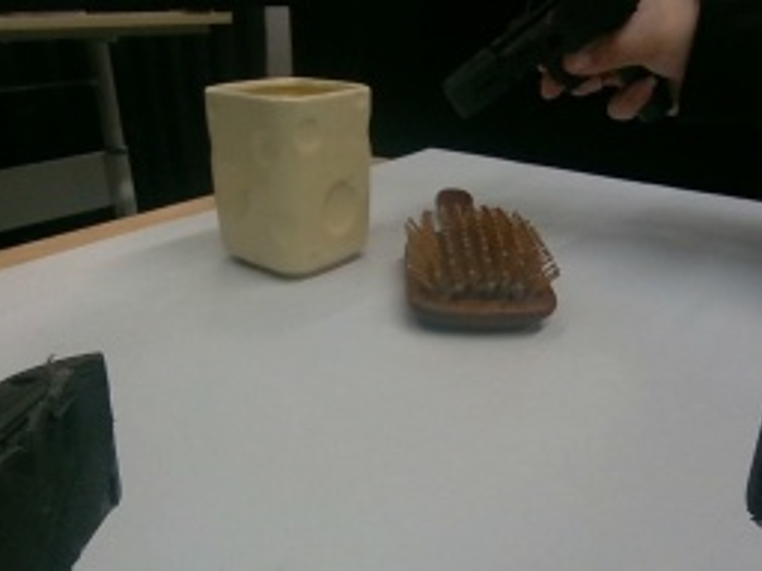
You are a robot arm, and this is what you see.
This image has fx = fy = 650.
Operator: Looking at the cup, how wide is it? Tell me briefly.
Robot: Just about 96 mm.
